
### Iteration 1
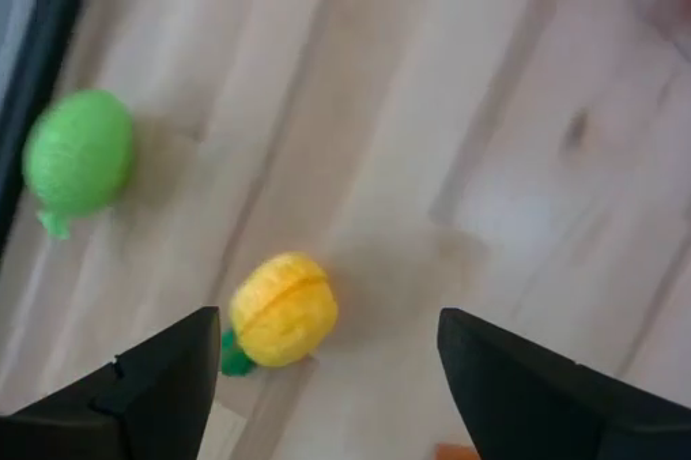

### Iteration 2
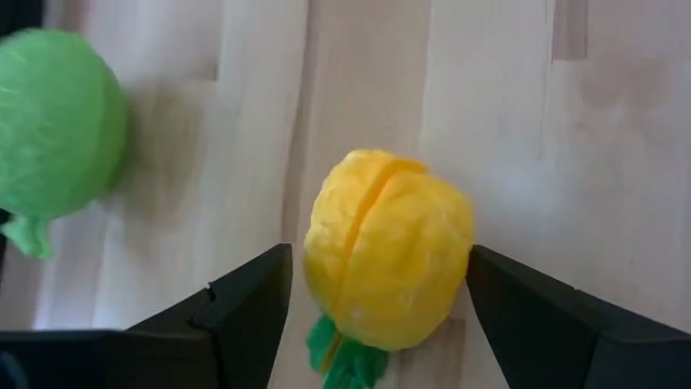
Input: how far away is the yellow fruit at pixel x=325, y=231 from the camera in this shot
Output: 3.9 inches
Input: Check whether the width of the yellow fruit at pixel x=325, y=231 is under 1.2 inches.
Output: no

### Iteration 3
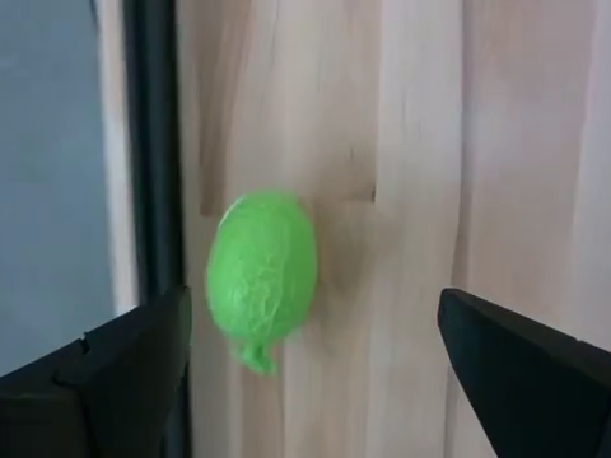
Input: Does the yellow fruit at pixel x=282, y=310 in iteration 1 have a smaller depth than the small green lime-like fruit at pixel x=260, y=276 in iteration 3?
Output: no
